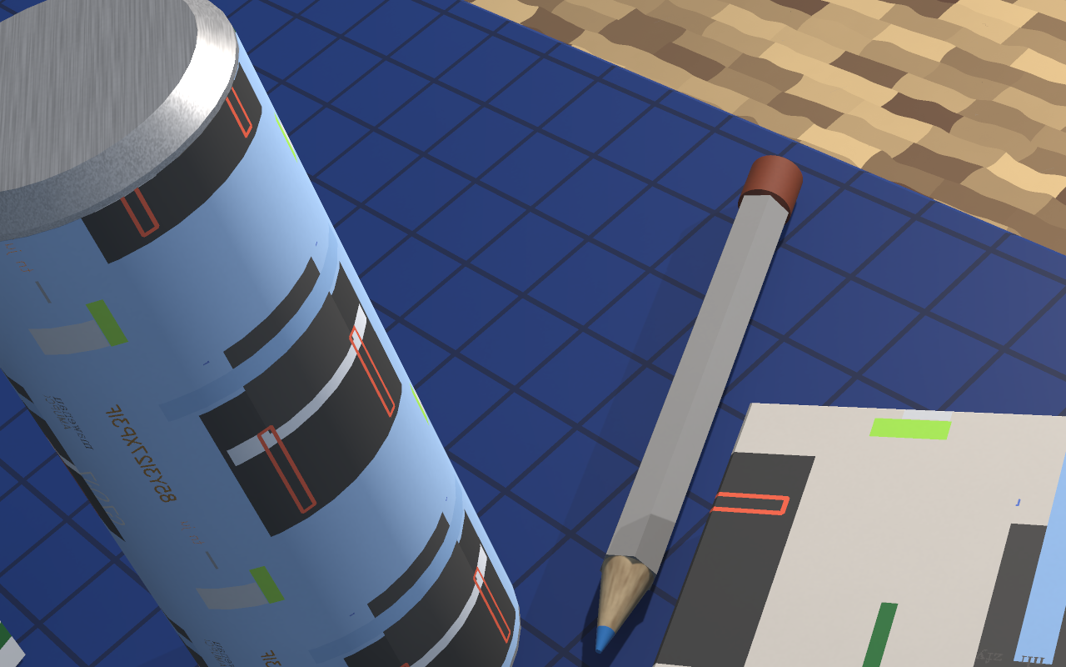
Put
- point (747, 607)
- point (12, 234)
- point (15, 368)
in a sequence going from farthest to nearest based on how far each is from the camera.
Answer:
point (747, 607) > point (15, 368) > point (12, 234)

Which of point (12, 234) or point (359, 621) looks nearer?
point (12, 234)

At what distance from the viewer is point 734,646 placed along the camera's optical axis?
0.346m

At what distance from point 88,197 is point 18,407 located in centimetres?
20.1

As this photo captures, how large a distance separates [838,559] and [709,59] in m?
1.302

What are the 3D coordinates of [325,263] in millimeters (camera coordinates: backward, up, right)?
(-330, 10, -30)

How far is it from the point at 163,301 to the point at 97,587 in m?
0.145

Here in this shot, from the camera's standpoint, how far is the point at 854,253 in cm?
43.8

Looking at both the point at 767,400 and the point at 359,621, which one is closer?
the point at 359,621

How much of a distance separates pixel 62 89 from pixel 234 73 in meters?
0.024

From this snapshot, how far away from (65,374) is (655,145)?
195 millimetres

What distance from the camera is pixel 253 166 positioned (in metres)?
0.312

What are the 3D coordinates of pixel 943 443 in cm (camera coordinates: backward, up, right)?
(-36.2, -1.8, 6.6)

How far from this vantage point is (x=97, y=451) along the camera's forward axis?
32.7cm

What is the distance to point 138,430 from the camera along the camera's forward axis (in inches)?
12.66

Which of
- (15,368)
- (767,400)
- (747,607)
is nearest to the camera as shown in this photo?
(15,368)

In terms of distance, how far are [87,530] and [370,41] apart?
15.3 cm

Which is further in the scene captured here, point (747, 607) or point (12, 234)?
point (747, 607)

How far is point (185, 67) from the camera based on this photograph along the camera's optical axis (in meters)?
0.305

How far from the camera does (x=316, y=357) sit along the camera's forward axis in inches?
12.93

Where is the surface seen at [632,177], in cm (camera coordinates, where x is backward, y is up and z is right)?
(-47.7, 3.3, 2.1)

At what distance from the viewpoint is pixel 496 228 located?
479mm

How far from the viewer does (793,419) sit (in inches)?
14.82
